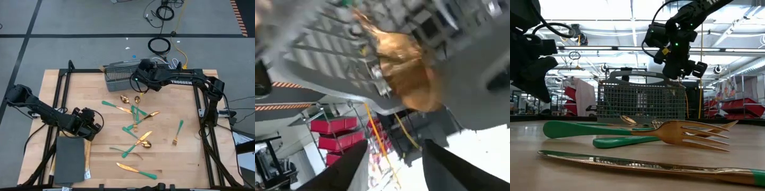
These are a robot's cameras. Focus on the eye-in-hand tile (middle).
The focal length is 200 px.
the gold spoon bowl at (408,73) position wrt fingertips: 0.6 inches to the right; 1.2 inches up; 2.3 inches forward
